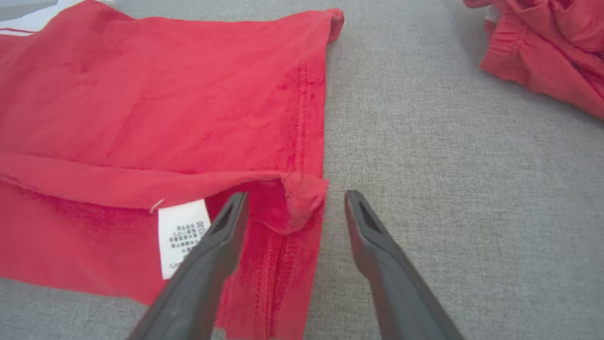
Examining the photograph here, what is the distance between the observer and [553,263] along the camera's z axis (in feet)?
0.41

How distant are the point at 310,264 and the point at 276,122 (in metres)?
0.09

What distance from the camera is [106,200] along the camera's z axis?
134mm

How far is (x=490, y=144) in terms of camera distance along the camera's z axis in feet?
0.53

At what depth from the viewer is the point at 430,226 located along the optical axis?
0.447 ft

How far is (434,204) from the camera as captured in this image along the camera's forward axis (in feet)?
0.47

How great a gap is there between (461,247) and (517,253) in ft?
0.10

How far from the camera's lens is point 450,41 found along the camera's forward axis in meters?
0.22

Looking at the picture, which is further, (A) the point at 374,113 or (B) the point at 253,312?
(A) the point at 374,113

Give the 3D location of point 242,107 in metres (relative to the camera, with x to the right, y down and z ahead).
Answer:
(-0.042, -0.043, 0.186)

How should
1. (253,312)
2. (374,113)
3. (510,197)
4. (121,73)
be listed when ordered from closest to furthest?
(253,312) < (510,197) < (374,113) < (121,73)

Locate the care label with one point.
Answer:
(181,236)

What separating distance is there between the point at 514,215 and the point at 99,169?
9.41 inches

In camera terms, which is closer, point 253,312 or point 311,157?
point 253,312

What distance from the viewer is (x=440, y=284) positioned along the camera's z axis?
4.80 inches

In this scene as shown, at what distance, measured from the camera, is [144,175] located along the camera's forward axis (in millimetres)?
144

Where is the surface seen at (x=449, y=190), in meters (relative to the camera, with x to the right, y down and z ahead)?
(0.085, 0.012, 0.147)

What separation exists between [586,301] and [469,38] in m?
0.21
